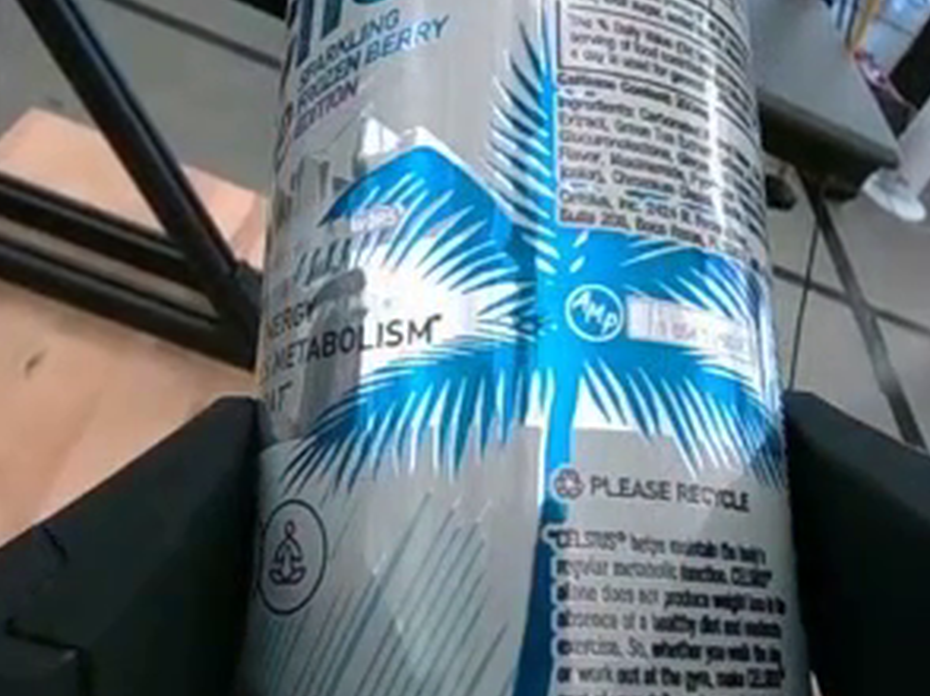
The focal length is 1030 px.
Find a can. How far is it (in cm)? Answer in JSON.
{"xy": [523, 627], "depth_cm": 7.4}
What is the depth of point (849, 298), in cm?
277.9
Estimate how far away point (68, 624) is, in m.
0.06
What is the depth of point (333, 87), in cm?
9.8
